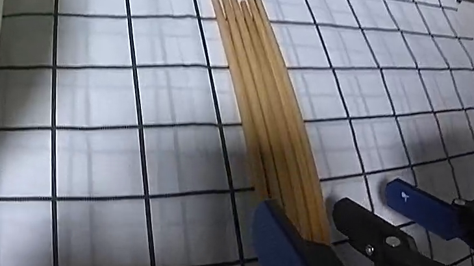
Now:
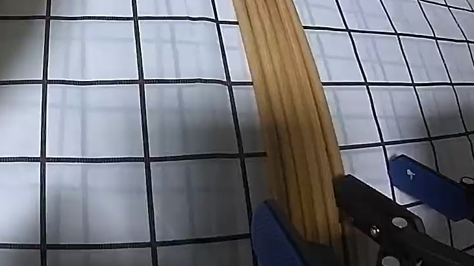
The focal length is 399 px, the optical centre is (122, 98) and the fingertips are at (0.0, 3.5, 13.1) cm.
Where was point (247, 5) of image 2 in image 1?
[236, 49]
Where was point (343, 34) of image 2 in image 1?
[327, 71]
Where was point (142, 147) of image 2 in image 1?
[142, 186]
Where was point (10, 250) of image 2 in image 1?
out of view
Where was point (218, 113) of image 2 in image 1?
[210, 154]
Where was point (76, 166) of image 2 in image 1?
[83, 204]
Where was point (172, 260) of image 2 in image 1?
out of view
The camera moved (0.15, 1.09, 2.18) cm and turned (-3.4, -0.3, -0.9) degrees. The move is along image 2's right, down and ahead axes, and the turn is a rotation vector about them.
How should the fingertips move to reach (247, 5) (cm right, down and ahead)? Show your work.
Same point in image 1: (236, 49)
Lens distortion: too large to triangulate
Estimated depth ≈ 22.5 cm
Right of the camera ≈ 7.4 cm
Down from the camera ≈ -5.5 cm
Offset = (right, down, depth) − fingertips = (7.4, -5.5, 22.5) − (0.0, 3.5, 13.1) = (7.4, -9.0, 9.4) cm
Is that point where the fingertips would close? no
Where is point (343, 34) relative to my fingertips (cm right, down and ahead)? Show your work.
Same point in image 1: (327, 71)
Lens distortion: too large to triangulate
Estimated depth ≈ 22.9 cm
Right of the camera ≈ 14.4 cm
Down from the camera ≈ -4.2 cm
Offset = (right, down, depth) − fingertips = (14.4, -4.2, 22.9) − (0.0, 3.5, 13.1) = (14.4, -7.7, 9.8) cm
Is that point where the fingertips would close? no
